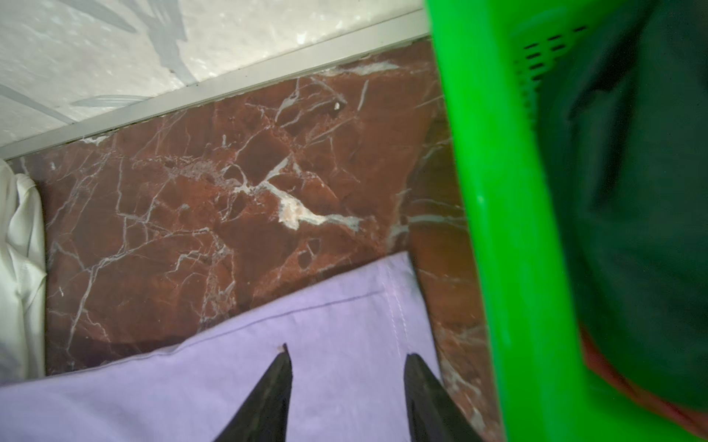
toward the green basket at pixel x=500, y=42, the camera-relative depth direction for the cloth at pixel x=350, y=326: closer
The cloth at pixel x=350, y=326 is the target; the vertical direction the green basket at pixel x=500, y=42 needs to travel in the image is down.
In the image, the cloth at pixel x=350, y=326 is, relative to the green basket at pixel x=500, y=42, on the left.
